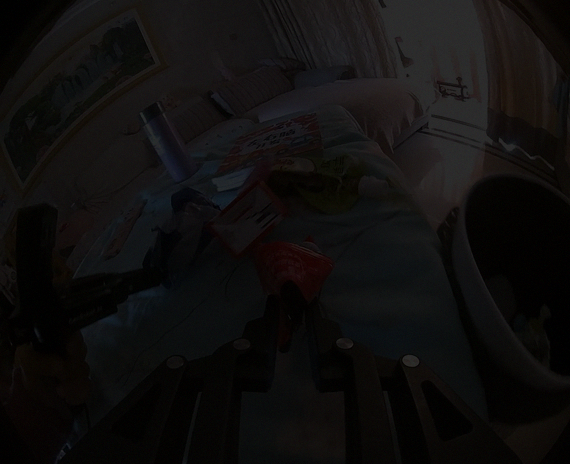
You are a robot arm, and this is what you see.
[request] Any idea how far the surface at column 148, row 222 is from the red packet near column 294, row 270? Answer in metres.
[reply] 0.380 m
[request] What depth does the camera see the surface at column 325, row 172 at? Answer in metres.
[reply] 0.219 m
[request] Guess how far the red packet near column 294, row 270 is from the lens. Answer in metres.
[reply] 0.109 m
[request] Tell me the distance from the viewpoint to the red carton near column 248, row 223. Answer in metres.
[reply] 0.175 m
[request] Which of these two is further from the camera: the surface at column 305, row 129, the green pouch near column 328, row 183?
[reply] the surface at column 305, row 129
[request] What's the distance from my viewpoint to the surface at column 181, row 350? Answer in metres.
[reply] 0.156 m
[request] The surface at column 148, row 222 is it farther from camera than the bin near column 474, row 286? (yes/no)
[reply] yes
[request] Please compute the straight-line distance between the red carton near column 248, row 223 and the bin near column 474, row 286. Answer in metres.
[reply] 0.166 m
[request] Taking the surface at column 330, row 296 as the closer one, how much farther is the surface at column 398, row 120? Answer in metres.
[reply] 0.773 m
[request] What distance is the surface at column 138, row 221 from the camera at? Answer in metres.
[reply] 0.395 m
